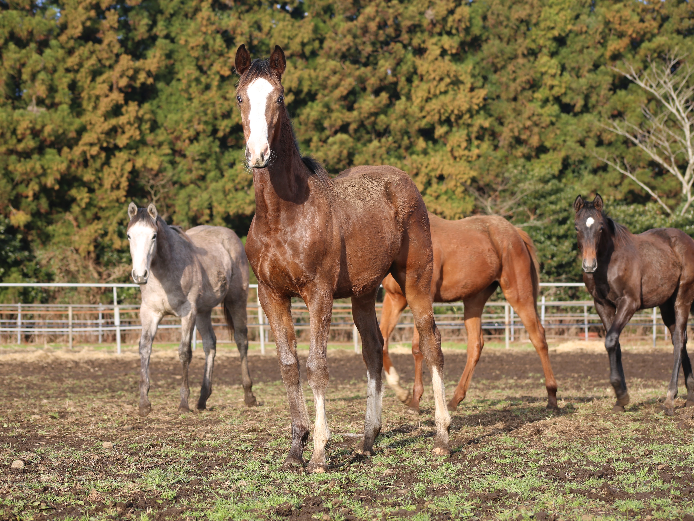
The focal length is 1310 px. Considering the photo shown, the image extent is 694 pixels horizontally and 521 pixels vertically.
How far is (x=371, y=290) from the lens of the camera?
10.6m

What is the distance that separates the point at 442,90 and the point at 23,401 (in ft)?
114

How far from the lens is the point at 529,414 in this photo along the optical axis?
1403 centimetres

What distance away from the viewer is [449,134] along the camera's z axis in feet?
163

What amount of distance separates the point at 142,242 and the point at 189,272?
129cm

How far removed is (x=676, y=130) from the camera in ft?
169

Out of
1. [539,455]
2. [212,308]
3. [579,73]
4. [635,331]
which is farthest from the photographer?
[579,73]

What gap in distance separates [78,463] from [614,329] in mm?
6725

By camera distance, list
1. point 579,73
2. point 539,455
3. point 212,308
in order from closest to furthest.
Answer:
point 539,455 → point 212,308 → point 579,73

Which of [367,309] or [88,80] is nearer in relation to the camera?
[367,309]

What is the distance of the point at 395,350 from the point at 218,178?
15.0m

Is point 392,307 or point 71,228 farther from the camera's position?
point 71,228

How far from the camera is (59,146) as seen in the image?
44392 mm

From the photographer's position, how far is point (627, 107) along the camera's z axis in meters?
50.7

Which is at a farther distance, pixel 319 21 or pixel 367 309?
pixel 319 21

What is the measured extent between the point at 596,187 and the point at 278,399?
34.4 m

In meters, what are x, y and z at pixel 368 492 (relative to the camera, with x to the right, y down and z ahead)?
(0.13, 1.41, 7.93)

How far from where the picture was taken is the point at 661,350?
32782 mm

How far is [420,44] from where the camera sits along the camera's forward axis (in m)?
50.6

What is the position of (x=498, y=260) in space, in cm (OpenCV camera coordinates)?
(194, 0, 1686)

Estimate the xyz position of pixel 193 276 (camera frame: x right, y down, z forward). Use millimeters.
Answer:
(-1934, 199, 16485)

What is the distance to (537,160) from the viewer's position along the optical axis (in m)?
50.2

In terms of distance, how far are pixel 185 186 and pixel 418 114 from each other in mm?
9168
